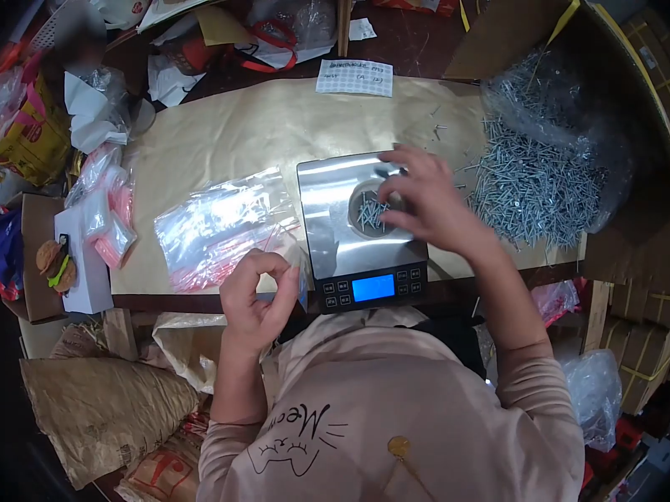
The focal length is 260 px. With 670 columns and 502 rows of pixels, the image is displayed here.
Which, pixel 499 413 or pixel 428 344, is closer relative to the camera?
pixel 499 413

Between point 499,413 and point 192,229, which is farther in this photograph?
point 192,229

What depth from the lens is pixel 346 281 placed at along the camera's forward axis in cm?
36.1

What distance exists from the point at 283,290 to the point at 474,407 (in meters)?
0.208

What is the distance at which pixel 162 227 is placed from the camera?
36.1cm

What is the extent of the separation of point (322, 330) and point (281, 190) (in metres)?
0.223

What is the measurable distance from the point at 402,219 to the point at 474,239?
85 millimetres

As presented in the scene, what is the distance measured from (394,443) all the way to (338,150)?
0.376 metres

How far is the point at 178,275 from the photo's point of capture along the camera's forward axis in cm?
36.1

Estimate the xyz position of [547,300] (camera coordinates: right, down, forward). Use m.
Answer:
(0.569, 0.136, 0.508)

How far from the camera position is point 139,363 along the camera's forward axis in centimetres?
51.2

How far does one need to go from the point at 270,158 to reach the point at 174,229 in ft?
0.638

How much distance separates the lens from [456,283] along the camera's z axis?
38.4cm

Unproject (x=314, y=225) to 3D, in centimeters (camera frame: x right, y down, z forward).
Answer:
(-2.8, -3.5, 34.3)

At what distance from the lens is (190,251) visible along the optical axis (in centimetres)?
36.0

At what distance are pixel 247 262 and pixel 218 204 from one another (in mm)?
214

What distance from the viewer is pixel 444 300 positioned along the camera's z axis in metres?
0.403

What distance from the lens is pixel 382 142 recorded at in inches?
14.61

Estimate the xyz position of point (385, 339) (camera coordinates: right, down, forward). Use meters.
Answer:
(0.070, 0.123, 0.339)

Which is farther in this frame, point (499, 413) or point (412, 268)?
point (412, 268)

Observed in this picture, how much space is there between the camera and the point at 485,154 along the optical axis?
370mm
